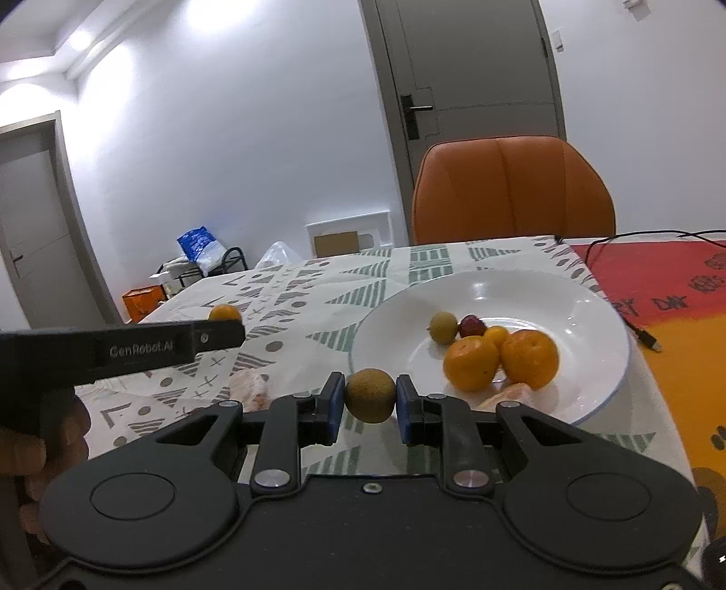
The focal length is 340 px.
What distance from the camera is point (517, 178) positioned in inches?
27.38

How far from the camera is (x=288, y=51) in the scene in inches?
54.02

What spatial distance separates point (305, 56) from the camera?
1.378 m

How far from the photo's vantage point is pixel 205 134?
1642mm

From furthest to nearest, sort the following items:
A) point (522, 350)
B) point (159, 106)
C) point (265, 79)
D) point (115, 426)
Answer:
point (159, 106) → point (265, 79) → point (115, 426) → point (522, 350)

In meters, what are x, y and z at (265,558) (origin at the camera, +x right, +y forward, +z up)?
(-0.016, 0.037, -0.038)

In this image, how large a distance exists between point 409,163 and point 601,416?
5.177ft

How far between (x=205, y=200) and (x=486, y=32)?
1828 mm

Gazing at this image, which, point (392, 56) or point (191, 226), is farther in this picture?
point (191, 226)

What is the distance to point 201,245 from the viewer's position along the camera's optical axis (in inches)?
71.78

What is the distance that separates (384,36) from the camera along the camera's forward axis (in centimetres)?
128.1

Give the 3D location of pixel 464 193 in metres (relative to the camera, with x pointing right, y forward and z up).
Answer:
(0.200, 0.693, 0.232)

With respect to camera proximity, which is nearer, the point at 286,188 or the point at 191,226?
the point at 286,188

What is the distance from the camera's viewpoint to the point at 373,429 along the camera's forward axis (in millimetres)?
218

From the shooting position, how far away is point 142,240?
6.718ft

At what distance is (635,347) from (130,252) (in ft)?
9.336

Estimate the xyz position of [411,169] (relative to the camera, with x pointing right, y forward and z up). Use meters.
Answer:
(0.192, 1.577, 0.641)

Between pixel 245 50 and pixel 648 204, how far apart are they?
1996 mm

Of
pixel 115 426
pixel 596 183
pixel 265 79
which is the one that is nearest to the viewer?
pixel 115 426

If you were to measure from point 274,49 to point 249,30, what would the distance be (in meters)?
0.223

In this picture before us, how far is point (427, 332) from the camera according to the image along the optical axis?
0.960 ft

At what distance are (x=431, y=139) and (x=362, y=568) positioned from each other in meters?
1.691
